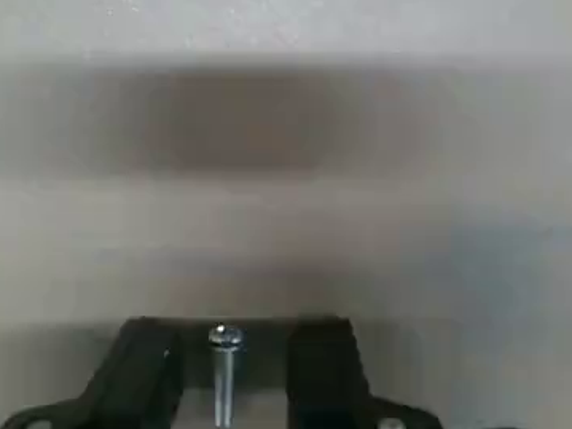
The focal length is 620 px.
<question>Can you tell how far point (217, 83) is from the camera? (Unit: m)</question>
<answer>0.153</answer>
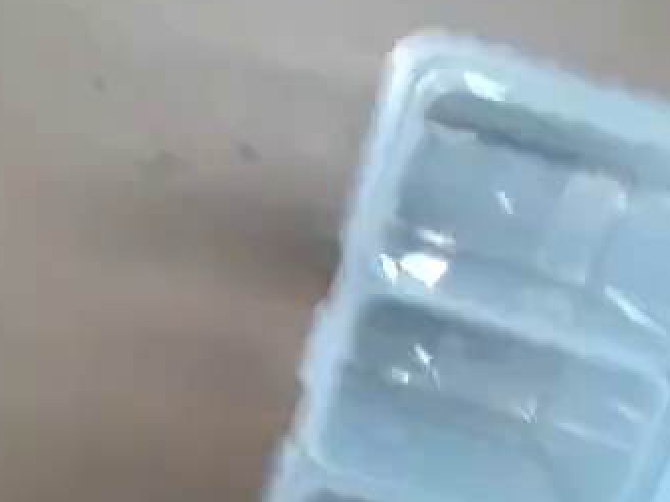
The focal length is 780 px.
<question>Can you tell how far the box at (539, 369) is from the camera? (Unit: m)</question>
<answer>0.302</answer>
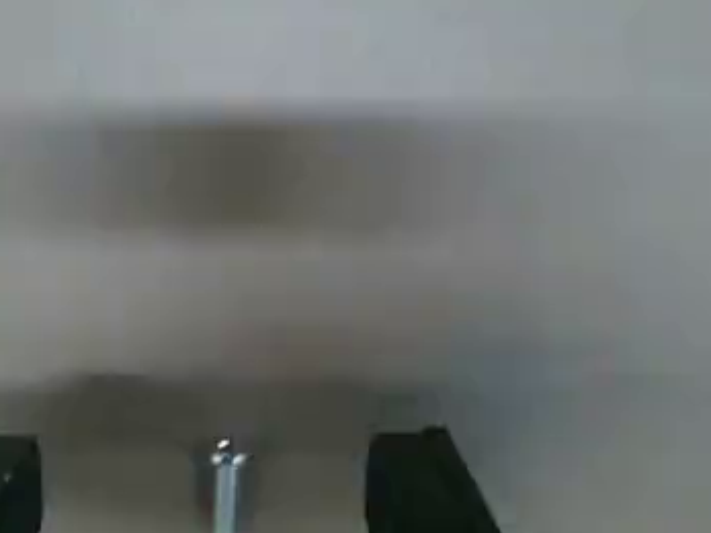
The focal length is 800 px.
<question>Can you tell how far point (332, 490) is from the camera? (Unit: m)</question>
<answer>0.216</answer>
